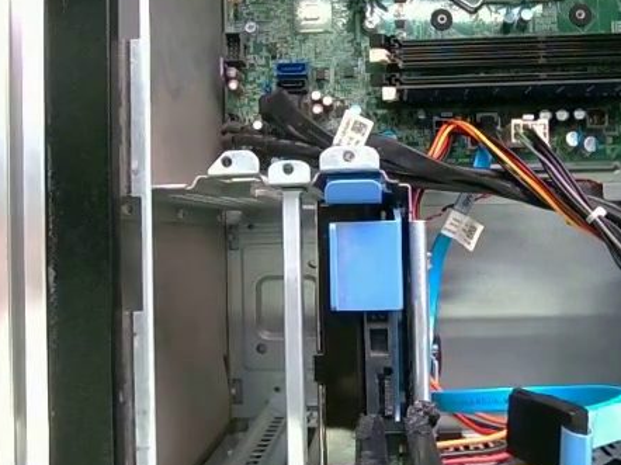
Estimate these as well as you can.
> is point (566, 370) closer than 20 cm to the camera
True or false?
False.
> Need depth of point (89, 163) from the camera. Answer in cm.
15.4 cm or so.
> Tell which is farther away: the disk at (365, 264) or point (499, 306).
Farther: point (499, 306)
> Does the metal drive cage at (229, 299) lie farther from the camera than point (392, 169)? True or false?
True.
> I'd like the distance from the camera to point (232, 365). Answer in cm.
I'd say 32.2 cm.
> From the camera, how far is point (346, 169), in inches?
Maybe 6.3 in.
